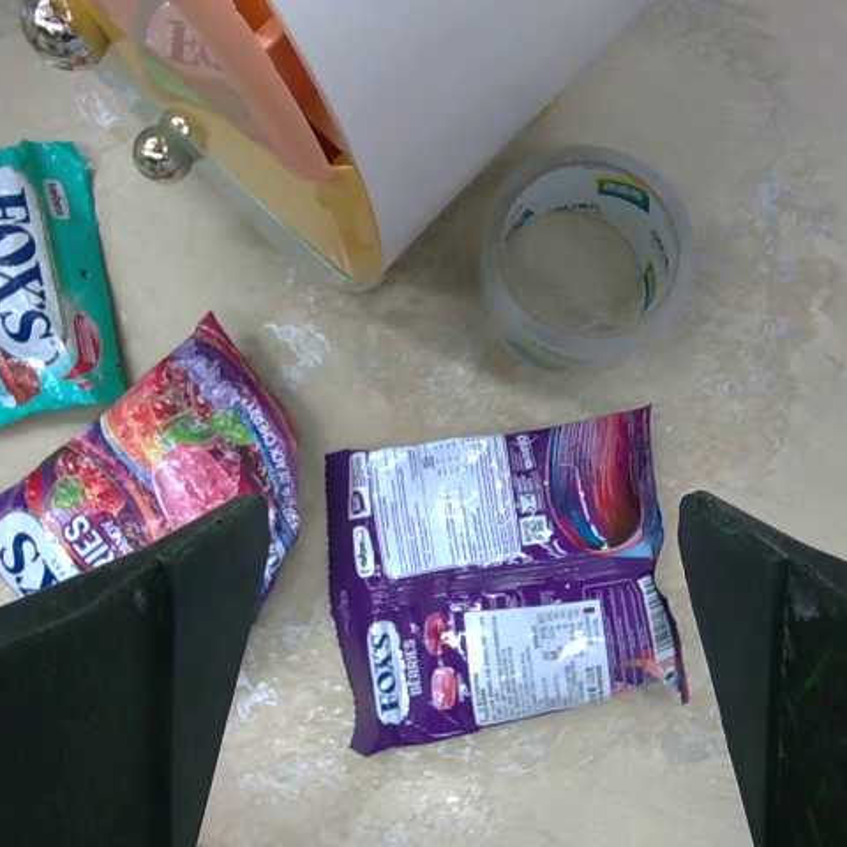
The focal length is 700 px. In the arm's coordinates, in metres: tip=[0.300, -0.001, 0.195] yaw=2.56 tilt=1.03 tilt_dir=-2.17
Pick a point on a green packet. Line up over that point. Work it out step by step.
Green packet: pixel (9, 336)
Going straight down, the gripper lands at: (462, 519)
Gap right in the image: about -0.199 m
Gap up in the image: about 0.079 m
Image right, in the arm's axes = (cos(yaw), sin(yaw)) = (cos(2.56), sin(2.56)) = (-0.836, 0.549)
Image up, in the arm's axes = (-sin(yaw), cos(yaw)) = (-0.549, -0.836)
Move = gap right * image right + gap up * image up = -0.199 * (-0.836, 0.549) + 0.079 * (-0.549, -0.836) = (0.123, -0.175) m
Target = tip + move = (0.300, -0.001) + (0.123, -0.175) = (0.423, -0.176) m
Distance to move = sqrt(0.123^2 + (-0.175)^2) = 0.214 m
Already lined up (within 0.02 m)? 0.214 >= 0.02, so no
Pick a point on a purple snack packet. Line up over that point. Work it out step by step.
Purple snack packet: pixel (491, 560)
Going straight down, the gripper lands at: (462, 519)
Gap right in the image: about 0.013 m
Gap up in the image: about -0.018 m
Image right, in the arm's axes = (cos(yaw), sin(yaw)) = (cos(2.56), sin(2.56)) = (-0.836, 0.549)
Image up, in the arm's axes = (-sin(yaw), cos(yaw)) = (-0.549, -0.836)
Move = gap right * image right + gap up * image up = 0.013 * (-0.836, 0.549) + (-0.018) * (-0.549, -0.836) = (-0.001, 0.022) m
Target = tip + move = (0.300, -0.001) + (-0.001, 0.022) = (0.299, 0.021) m
Distance to move = sqrt((-0.001)^2 + 0.022^2) = 0.022 m
Already lined up (within 0.02 m)? 0.022 >= 0.02, so no
